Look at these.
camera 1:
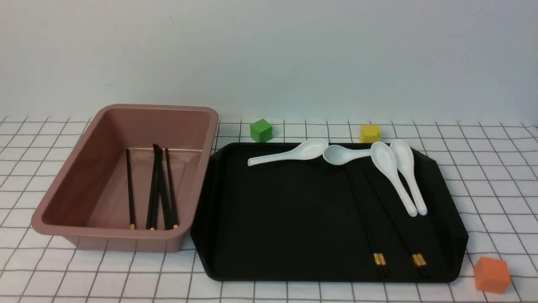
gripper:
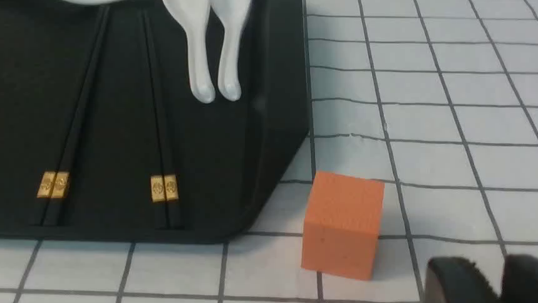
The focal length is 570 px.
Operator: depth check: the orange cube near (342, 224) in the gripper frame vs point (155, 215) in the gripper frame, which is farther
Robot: point (155, 215) in the gripper frame
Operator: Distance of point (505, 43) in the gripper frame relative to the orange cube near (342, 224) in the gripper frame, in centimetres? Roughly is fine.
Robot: 26
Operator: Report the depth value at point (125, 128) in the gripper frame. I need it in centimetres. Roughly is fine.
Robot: 34
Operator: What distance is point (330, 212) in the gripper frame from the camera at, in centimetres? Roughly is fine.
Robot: 25
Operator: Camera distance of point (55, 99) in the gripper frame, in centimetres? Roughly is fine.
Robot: 36
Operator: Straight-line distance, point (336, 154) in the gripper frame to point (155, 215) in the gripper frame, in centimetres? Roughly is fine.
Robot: 11
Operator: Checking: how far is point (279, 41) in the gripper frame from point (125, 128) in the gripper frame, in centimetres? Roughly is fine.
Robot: 12
